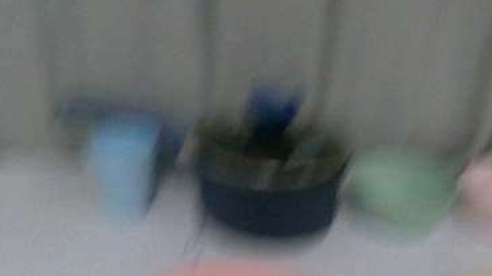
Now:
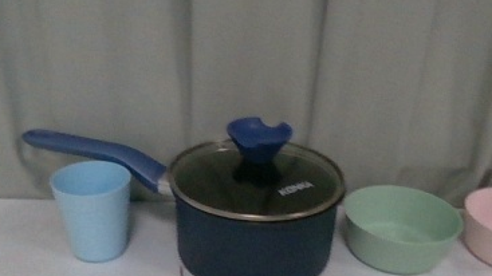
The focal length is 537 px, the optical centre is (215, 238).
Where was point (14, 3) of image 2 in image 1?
out of view
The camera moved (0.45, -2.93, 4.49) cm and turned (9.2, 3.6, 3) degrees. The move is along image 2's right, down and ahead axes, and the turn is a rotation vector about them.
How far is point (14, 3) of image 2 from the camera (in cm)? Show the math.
Match in image 1: out of view, so can't triangulate
Depth by eye ≈ 50.0 cm
